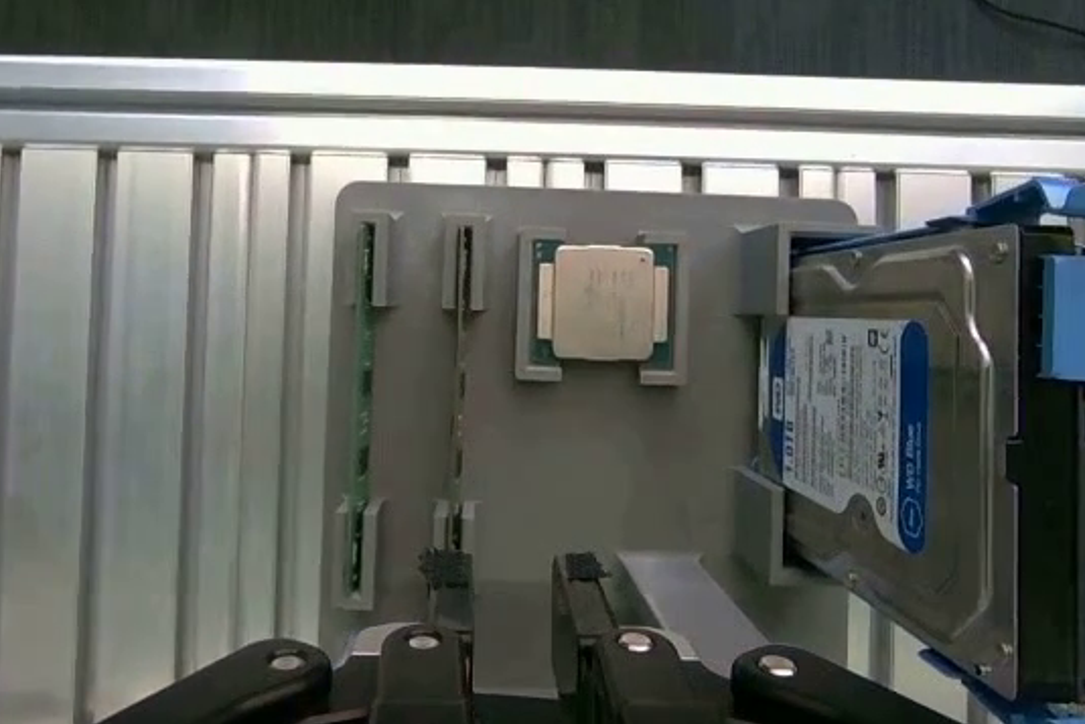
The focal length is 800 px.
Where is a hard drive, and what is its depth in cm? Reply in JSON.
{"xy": [942, 467], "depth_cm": 18.9}
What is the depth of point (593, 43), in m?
1.191
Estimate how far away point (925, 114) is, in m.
0.329
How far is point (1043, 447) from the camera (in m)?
0.166
